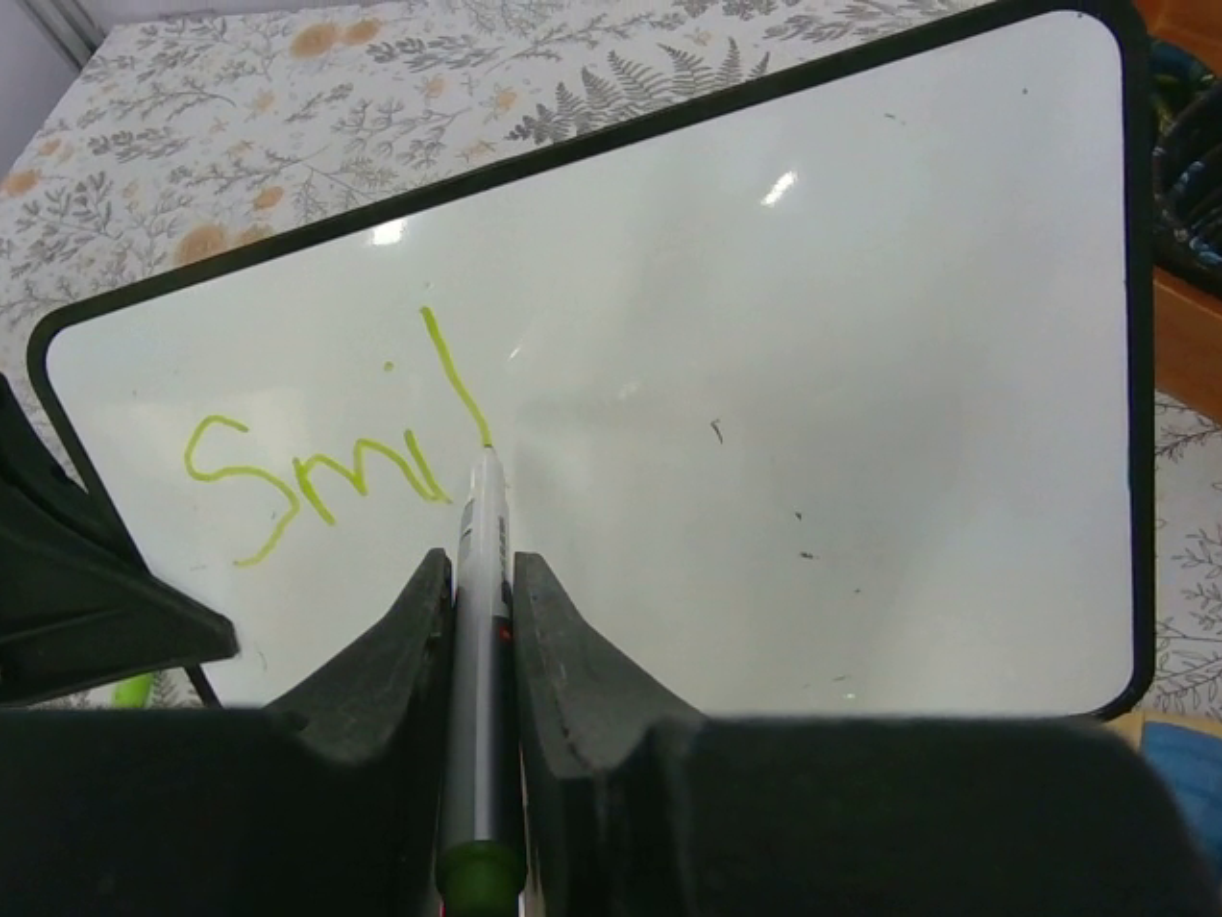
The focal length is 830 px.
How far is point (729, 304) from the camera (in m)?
0.215
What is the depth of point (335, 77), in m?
0.591
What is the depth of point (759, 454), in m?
0.231
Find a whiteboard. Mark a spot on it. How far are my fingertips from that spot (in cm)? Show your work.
Where the fingertips would meet: pixel (487, 573), depth ≈ 14.9 cm
Whiteboard: pixel (769, 318), depth ≈ 21.5 cm
Ahead = object depth - fingertip depth = 21.5 - 14.9 = 6.6 cm
Right of the fingertips ≈ 7.3 cm
Down from the fingertips ≈ -5.8 cm
Distance = sqrt(ahead^2 + right^2 + down^2) = sqrt(6.6^2 + 7.3^2 + (-5.8)^2) = 11.4 cm
